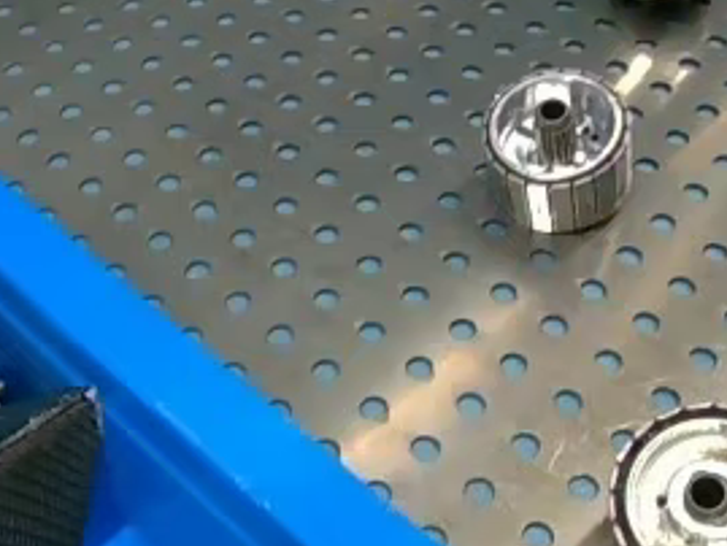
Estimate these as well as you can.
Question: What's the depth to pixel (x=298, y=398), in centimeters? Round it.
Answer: 24 cm

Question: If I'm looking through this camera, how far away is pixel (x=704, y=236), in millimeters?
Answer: 274 mm

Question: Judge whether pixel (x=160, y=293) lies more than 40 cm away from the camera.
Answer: no

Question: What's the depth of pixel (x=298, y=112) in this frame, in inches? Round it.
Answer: 12 in

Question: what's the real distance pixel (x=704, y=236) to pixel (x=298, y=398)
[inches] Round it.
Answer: 4 in

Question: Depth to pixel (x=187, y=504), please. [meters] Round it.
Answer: 0.18 m

